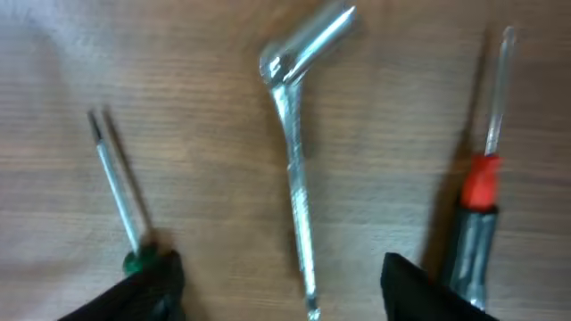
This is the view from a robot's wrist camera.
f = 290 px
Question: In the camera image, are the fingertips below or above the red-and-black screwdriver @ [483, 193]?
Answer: below

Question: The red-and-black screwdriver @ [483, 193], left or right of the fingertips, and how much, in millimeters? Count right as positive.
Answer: 87

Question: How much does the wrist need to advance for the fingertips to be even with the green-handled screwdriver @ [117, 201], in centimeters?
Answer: 3.6

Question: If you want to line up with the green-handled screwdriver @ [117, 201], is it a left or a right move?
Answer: left

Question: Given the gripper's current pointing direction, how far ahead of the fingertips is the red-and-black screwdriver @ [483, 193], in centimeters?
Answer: 3.7

